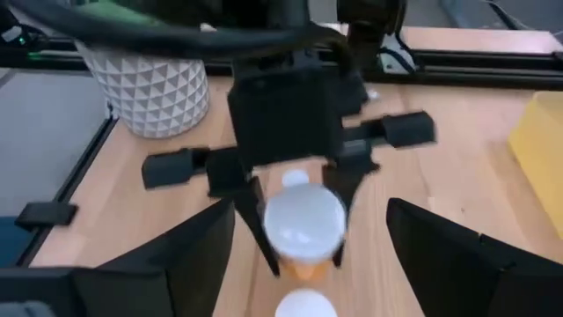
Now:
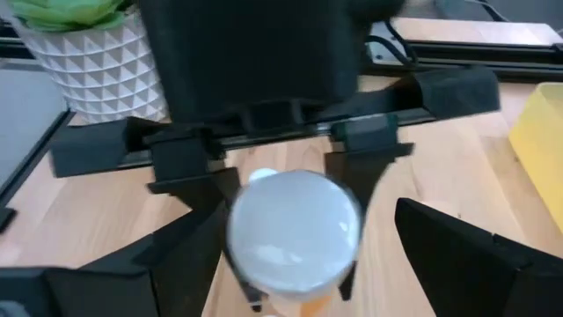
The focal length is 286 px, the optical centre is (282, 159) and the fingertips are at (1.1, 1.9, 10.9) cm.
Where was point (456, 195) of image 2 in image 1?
[459, 192]
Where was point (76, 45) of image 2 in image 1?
[132, 64]
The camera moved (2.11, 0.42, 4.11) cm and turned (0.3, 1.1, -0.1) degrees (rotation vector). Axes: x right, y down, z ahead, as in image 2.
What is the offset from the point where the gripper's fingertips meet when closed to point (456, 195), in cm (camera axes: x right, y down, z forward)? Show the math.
In image 1: (459, 192)
Lens distortion: small
Corrected for the turn = (459, 192) rotated by (-0.3, -1.1, 0.1) degrees = (452, 193)
Shift in x = 452 - 456 = -4 px, too small to triangulate
Estimated depth ≈ 29.5 cm
Right of the camera ≈ 18.2 cm
Down from the camera ≈ 3.7 cm
From the fingertips = (right, down, depth) - fingertips = (18.2, 3.7, 29.5) - (1.1, 1.9, 10.9) = (17.1, 1.8, 18.6) cm
Between the fingers? no
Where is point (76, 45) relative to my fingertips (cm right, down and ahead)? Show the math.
In image 1: (132, 64)
Lens distortion: small
Corrected for the turn = (132, 64) rotated by (-0.3, -1.1, 0.1) degrees = (125, 64)
Shift in x = 125 - 76 = 49 px
Pixels from centre = 125 - 282 = -157 px
Depth = (focal length * move right - pixels from centre * move ahead) / shift = (286 * 2.11 - (-157) * 4.11) / 49 = (603.46 - (-645.27)) / 49 = 1248.73 / 49 = 25.5 cm
Right of the camera ≈ -18.6 cm
Down from the camera ≈ -10.3 cm
From the fingertips = (right, down, depth) - fingertips = (-18.6, -10.3, 25.5) - (1.1, 1.9, 10.9) = (-19.7, -12.2, 14.6) cm
Between the fingers? no
